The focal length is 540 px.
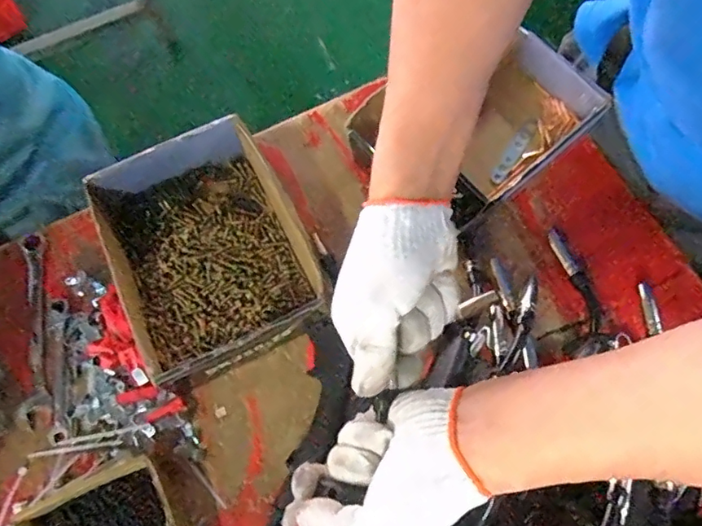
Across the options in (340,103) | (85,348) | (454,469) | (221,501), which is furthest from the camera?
(340,103)

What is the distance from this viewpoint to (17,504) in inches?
21.19

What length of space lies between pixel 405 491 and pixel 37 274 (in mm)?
509

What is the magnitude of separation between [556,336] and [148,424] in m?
0.428

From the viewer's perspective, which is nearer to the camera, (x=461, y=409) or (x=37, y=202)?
(x=461, y=409)

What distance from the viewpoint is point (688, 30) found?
0.382 m

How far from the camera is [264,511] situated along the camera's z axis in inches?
20.49

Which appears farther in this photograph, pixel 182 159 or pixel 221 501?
pixel 182 159

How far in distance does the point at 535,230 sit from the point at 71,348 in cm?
52.7

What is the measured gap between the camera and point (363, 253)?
1.238ft

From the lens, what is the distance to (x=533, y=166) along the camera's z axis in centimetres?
60.7

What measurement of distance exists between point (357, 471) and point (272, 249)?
31.4 centimetres

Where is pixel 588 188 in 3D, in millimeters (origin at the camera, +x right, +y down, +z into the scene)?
(280, -88, 638)

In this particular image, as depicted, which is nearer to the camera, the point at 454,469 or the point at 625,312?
the point at 454,469

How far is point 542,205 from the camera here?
24.62 inches

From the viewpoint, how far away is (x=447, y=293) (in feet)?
1.300

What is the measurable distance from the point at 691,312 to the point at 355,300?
404mm

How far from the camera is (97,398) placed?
557 millimetres

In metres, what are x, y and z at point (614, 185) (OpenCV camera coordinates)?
(0.313, -0.092, 0.641)

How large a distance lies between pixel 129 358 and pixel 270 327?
0.161 meters

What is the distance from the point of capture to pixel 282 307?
0.576 m

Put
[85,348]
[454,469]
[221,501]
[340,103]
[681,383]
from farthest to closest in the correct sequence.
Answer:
[340,103], [85,348], [221,501], [454,469], [681,383]

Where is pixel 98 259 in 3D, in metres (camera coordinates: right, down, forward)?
(-0.298, -0.004, 0.638)
